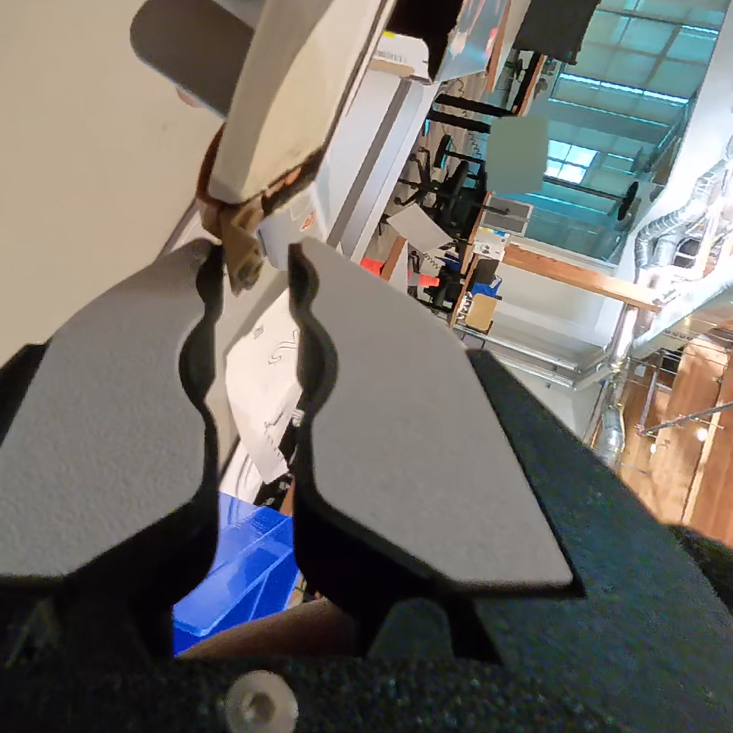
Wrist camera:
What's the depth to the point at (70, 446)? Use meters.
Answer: roughly 0.074 m
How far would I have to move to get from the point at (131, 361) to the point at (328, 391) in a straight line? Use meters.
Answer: roughly 0.029 m
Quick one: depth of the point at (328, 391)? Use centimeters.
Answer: roughly 8.9 cm
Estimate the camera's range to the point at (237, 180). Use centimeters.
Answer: roughly 10.2 cm
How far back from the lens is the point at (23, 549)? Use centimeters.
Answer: roughly 6.3 cm
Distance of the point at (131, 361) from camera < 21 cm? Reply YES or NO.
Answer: YES
